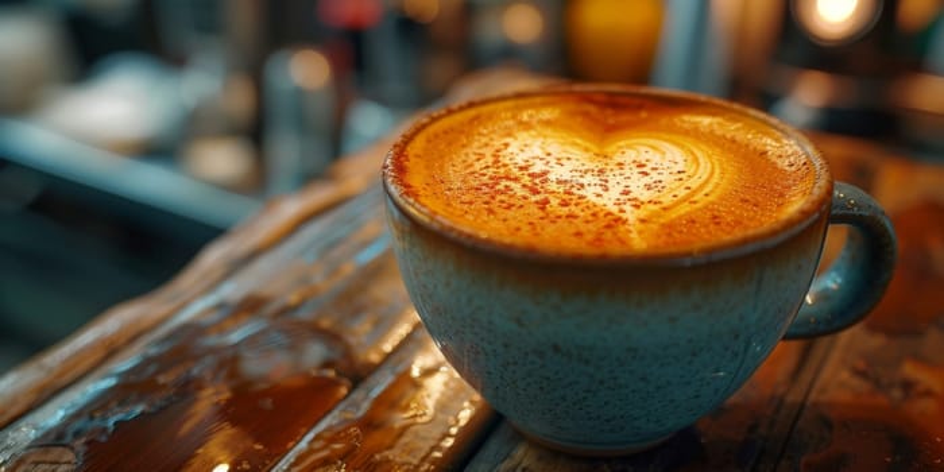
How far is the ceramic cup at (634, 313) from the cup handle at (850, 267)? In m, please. Measured in 3D, the distance from the ceramic cup at (634, 313) to the cup handle at (850, 267) is 0.089 meters.
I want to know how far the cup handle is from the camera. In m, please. The picture puts the cup handle at a depth of 0.312 meters.
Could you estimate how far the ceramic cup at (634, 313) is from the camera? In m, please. The camera is separated from the ceramic cup at (634, 313) by 0.251 meters.
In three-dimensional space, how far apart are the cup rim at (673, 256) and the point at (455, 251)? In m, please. As the crow flies, the cup rim at (673, 256) to the point at (455, 251) is 0.047 meters.
